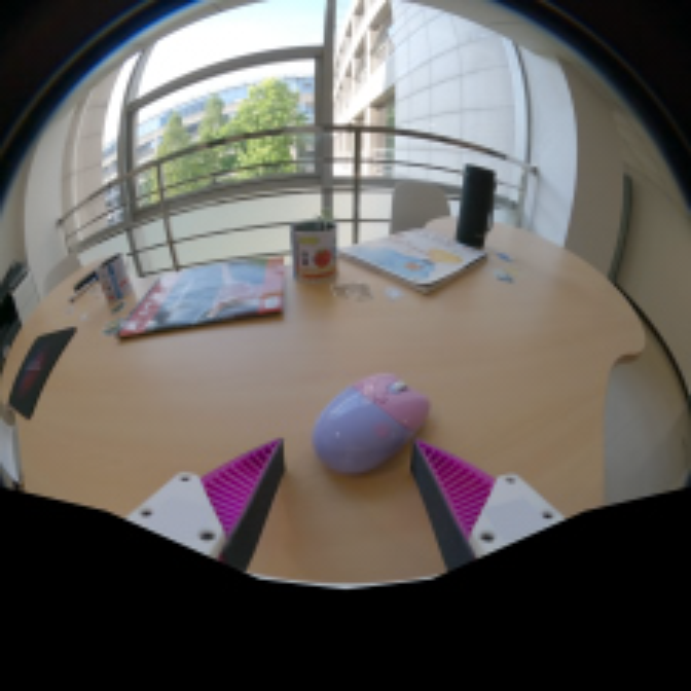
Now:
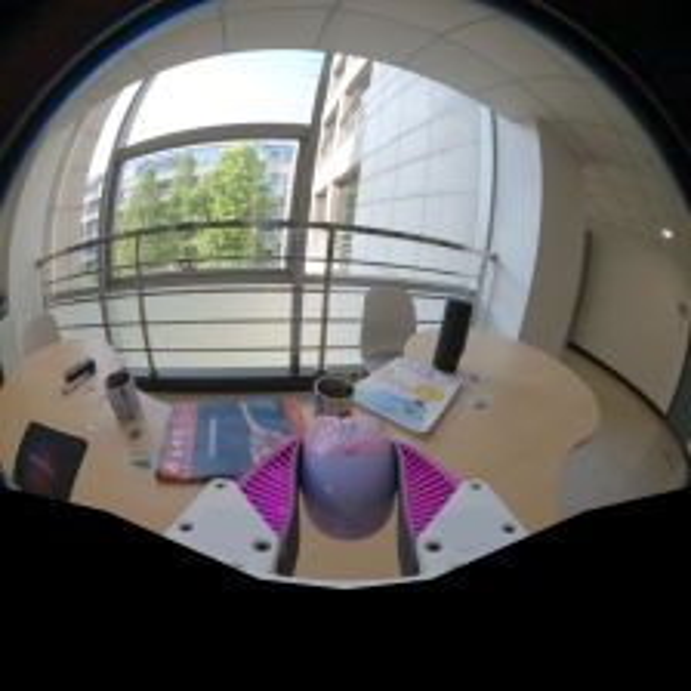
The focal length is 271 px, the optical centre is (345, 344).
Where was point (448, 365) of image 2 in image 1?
[472, 239]
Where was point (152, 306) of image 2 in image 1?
[179, 225]
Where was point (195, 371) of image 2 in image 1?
hidden
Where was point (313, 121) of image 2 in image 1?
[326, 41]
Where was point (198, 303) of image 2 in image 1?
[225, 214]
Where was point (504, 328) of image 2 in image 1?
[548, 243]
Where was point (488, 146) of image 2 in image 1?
[518, 70]
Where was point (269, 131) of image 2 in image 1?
[282, 55]
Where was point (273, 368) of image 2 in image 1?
hidden
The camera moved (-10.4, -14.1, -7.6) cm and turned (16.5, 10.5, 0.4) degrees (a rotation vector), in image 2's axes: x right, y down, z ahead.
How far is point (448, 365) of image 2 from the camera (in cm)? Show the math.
In image 1: (472, 239)
Lens distortion: too large to triangulate
Depth by eye ≈ 74.1 cm
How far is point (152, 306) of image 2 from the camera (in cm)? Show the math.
In image 1: (179, 225)
Lens distortion: too large to triangulate
Depth by eye ≈ 149.1 cm
